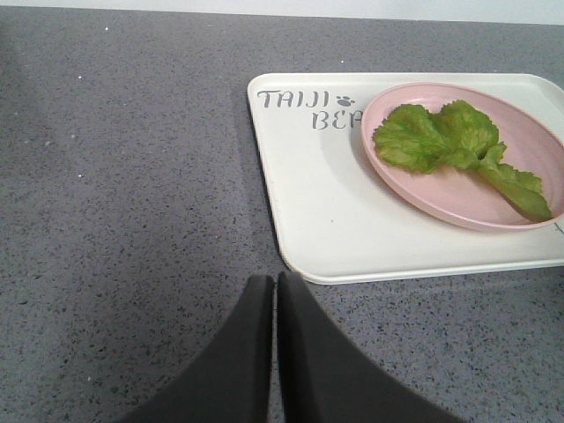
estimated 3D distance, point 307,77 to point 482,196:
0.220 meters
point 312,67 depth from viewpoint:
0.520 meters
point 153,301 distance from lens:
0.292 meters
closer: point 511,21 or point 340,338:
Point 340,338
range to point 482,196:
0.386 meters
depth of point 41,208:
0.335 meters
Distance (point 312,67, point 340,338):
0.472 meters
